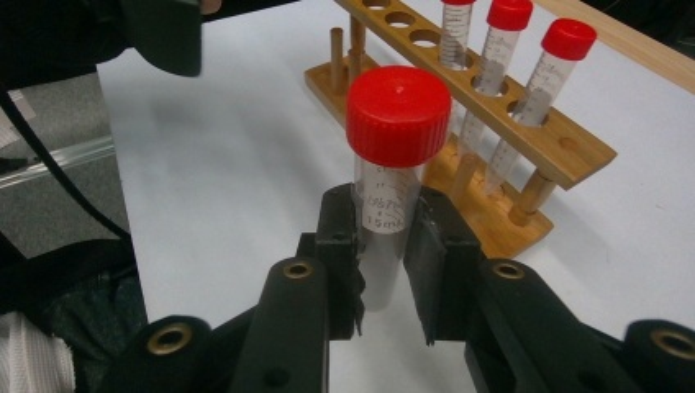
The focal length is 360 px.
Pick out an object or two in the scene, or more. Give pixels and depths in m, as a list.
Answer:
- red-capped tube (392, 176): 0.067 m

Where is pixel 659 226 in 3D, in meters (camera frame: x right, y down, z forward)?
(0.225, 0.022, 0.254)

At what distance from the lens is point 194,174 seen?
28.3 centimetres

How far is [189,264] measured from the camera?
9.31 inches

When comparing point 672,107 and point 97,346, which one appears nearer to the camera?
point 97,346

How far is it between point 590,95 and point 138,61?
0.46 m

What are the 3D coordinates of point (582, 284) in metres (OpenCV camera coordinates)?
(0.153, 0.057, 0.229)

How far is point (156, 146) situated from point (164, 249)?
103mm

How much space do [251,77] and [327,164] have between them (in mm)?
140

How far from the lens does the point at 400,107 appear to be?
0.186 feet

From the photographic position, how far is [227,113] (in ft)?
1.07

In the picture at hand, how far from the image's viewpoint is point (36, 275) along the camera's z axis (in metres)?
0.28

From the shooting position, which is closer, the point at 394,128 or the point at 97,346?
the point at 394,128

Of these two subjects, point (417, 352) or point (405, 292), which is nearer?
point (417, 352)

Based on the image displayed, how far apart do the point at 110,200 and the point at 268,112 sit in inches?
38.48

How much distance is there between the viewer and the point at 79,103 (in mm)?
1322

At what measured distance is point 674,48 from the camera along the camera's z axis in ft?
4.76

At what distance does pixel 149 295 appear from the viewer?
224 mm
